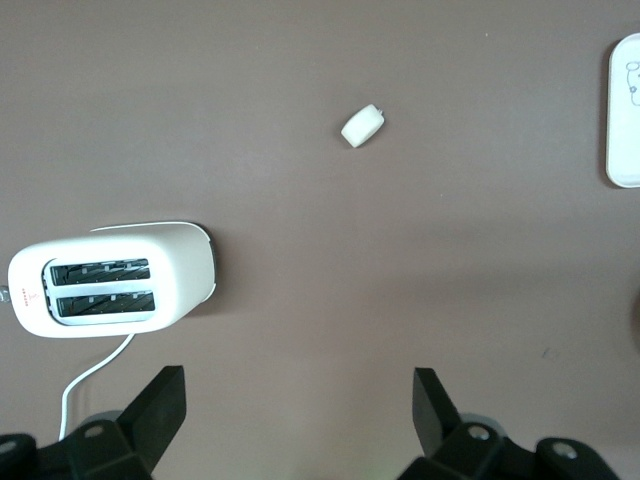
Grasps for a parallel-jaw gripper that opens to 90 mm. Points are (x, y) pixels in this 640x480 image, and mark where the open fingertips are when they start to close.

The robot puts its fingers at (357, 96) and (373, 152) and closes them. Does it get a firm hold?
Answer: Yes

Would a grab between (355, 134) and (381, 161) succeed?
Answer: No

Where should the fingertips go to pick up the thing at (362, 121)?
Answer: [[350, 112], [376, 139]]

